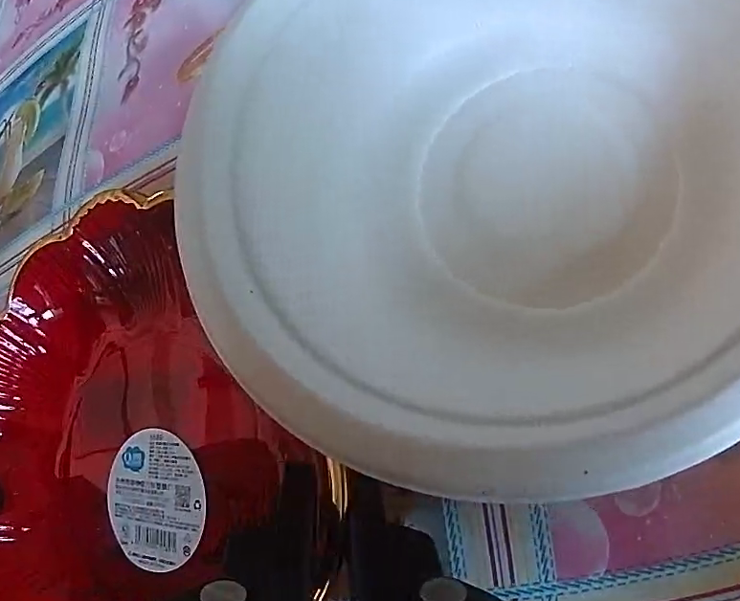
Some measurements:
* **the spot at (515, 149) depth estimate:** 11.6 cm.
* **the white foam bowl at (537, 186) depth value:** 11.3 cm.
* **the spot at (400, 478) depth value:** 7.5 cm.
